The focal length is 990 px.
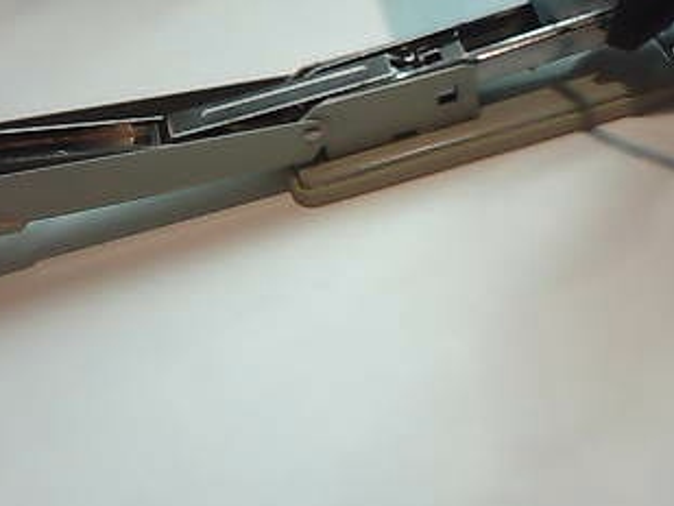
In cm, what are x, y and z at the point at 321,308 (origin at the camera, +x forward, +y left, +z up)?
(26.9, 0.4, -1.5)

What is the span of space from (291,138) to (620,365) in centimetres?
11.0

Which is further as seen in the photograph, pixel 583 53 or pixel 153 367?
pixel 583 53

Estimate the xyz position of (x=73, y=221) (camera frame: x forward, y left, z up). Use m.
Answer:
(0.303, 0.075, 0.010)

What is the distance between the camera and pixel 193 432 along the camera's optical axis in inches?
9.96

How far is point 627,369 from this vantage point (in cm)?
24.2

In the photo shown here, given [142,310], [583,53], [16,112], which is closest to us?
[142,310]

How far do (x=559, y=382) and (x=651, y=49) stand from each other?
0.393ft

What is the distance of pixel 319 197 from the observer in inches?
11.39

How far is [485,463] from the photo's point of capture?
234 millimetres

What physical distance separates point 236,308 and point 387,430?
57mm

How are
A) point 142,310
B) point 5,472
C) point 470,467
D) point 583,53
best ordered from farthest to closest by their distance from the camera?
1. point 583,53
2. point 142,310
3. point 5,472
4. point 470,467

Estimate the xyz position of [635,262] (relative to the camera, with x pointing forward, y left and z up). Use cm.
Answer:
(26.2, -8.1, -0.3)

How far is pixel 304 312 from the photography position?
0.27m

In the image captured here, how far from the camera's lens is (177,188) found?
28.4 cm

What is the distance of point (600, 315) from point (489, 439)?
0.04m

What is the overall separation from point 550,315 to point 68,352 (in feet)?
0.41

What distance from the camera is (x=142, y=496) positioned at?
245 mm

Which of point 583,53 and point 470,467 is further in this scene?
point 583,53

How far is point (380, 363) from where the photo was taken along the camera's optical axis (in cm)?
25.6

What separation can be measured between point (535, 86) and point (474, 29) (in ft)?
0.09

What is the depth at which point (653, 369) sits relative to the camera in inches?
9.48

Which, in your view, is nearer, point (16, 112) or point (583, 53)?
point (583, 53)
